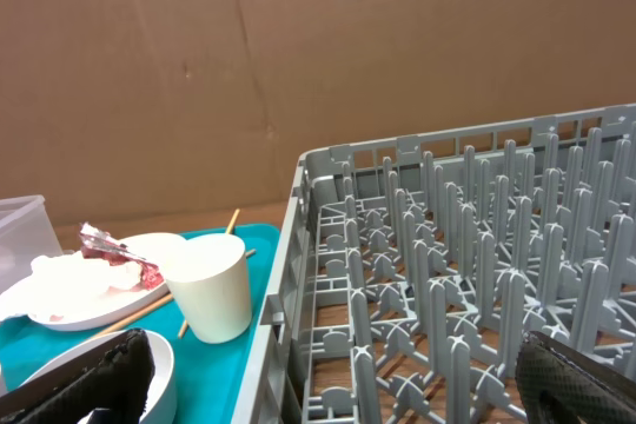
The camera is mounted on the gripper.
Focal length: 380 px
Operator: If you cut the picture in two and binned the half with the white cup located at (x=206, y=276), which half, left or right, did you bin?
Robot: left
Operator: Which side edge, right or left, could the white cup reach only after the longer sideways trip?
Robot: right
